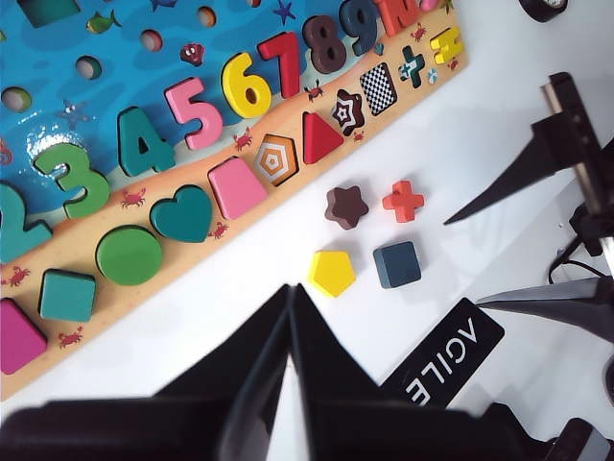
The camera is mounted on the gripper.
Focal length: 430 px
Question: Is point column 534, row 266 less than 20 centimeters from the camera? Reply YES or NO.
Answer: NO

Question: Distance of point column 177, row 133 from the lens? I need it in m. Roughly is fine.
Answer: 0.26 meters

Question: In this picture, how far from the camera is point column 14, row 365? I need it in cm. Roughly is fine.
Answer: 23 centimeters

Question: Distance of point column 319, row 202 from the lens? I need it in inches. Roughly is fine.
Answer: 13 inches

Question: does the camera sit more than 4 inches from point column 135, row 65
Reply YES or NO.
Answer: YES

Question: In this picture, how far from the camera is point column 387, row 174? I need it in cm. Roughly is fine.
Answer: 37 centimeters

